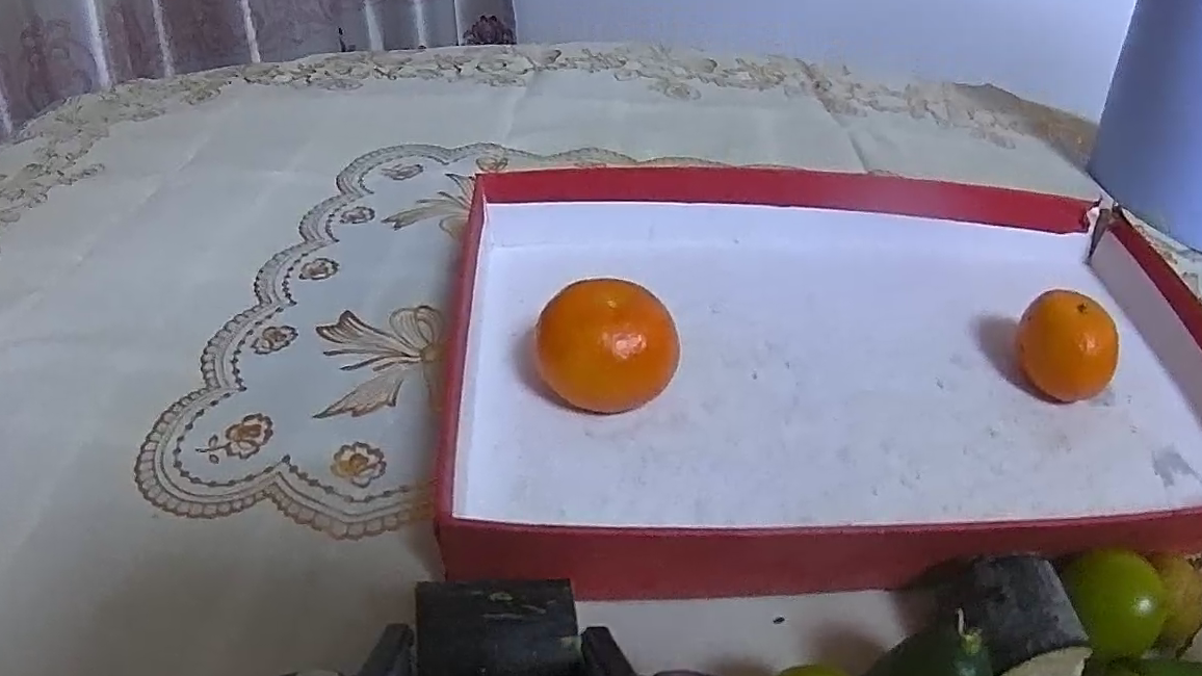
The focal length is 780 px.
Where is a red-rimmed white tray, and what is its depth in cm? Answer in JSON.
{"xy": [848, 426], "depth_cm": 23.4}
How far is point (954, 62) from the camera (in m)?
0.89
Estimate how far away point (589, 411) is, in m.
0.24
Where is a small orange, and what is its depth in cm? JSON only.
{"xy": [606, 341], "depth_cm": 22.5}
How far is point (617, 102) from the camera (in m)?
0.45
